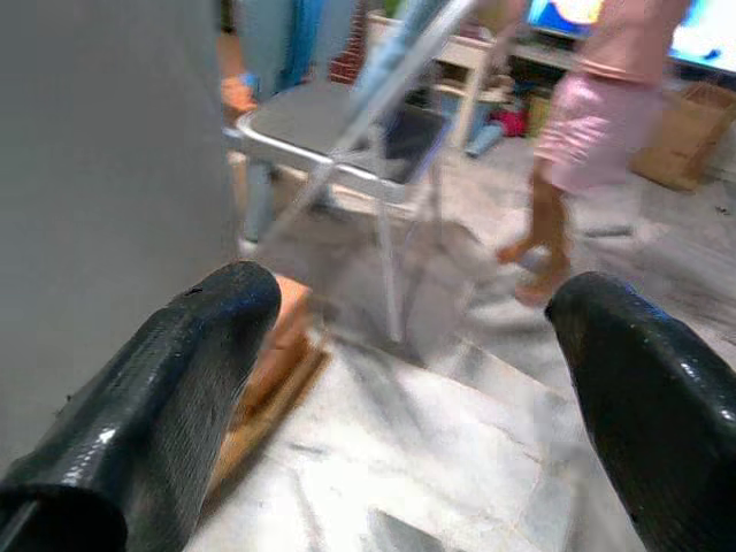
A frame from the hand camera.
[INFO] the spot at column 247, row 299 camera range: 8.8 cm
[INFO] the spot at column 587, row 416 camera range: 8.6 cm
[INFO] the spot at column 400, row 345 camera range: 107.9 cm
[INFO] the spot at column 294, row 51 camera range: 103.2 cm
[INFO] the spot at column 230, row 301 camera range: 8.2 cm
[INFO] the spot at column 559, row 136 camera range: 100.3 cm
